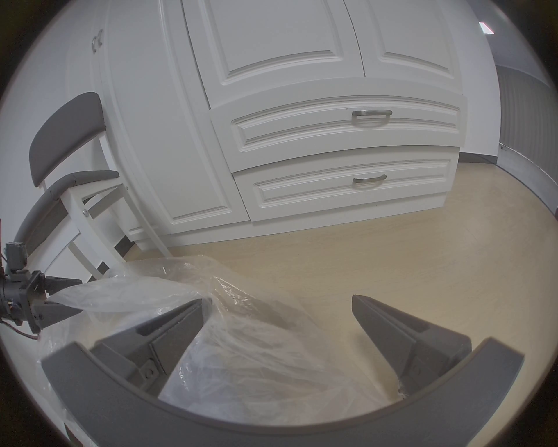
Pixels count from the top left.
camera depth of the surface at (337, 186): 43 centimeters
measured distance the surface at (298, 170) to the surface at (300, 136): 9 centimeters
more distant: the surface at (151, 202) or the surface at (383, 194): the surface at (151, 202)
